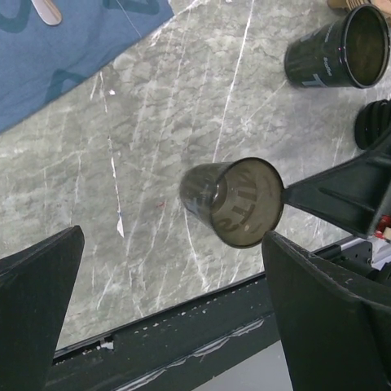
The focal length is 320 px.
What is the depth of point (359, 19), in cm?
36.4
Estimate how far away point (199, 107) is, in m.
0.37
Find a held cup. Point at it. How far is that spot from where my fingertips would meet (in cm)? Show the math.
Where the fingertips would meet: at (171, 235), depth ≈ 14.9 cm
Held cup: at (238, 202), depth ≈ 33.1 cm
Forward = object depth - fingertip depth = 33.1 - 14.9 = 18.2 cm
Right of the fingertips ≈ 6.3 cm
Down from the fingertips ≈ -1.3 cm
Straight-line distance = sqrt(forward^2 + right^2 + down^2) = sqrt(18.2^2 + 6.3^2 + (-1.3)^2) = 19.3 cm
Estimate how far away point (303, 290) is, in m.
0.10
